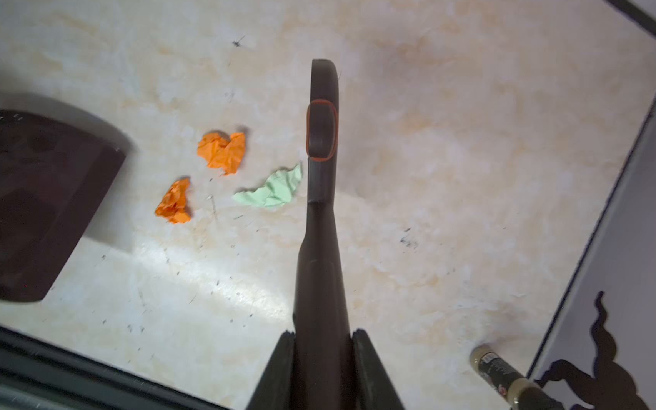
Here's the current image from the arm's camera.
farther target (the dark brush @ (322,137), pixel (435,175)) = pixel (435,175)
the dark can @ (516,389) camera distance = 31.9 cm
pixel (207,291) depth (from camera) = 33.3 cm
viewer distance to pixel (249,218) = 33.1 cm
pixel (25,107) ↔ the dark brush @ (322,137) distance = 37.1 cm
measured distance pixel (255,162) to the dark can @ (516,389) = 40.7 cm
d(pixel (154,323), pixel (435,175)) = 41.0 cm
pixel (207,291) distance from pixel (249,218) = 10.4 cm
